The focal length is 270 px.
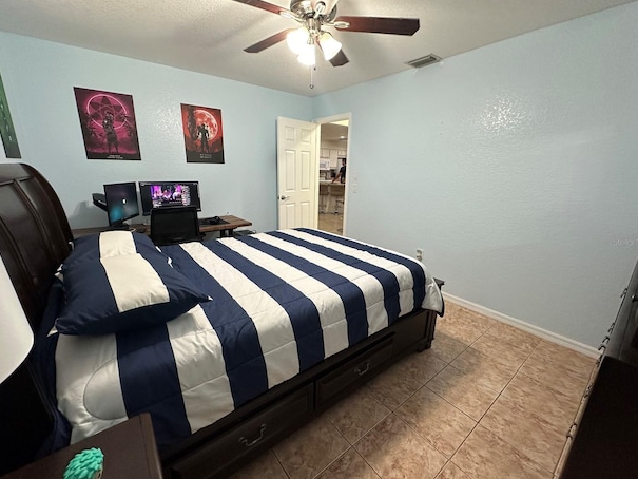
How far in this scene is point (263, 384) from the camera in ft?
3.83

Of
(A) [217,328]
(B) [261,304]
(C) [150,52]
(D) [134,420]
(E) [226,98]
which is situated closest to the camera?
(D) [134,420]

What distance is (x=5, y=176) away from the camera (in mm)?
1192

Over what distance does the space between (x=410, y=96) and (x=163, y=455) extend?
3.53 meters

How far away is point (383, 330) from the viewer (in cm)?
169

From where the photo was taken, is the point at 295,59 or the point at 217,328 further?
the point at 295,59

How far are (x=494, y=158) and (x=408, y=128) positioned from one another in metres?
1.00

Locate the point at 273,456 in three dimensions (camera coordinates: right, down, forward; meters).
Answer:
(-0.23, 1.09, 1.33)

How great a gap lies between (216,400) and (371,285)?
0.97 metres

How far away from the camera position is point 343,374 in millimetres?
1495

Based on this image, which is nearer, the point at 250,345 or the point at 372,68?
the point at 250,345

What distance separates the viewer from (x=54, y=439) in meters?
0.73

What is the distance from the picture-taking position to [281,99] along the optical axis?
12.9 ft

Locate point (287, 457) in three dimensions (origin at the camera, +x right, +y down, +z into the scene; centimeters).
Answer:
(-16, 109, 132)

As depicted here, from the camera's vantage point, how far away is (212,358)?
103 centimetres

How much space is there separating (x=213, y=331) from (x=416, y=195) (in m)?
2.72

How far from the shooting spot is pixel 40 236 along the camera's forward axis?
1273mm

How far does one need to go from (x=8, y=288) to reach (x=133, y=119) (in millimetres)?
3240

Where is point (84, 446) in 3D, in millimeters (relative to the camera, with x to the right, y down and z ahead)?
(-595, 527, 666)

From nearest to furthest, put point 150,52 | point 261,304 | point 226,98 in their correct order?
1. point 261,304
2. point 150,52
3. point 226,98

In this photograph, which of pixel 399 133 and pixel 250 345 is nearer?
pixel 250 345

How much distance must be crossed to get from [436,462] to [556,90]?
269 centimetres

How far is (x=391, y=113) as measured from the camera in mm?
3225
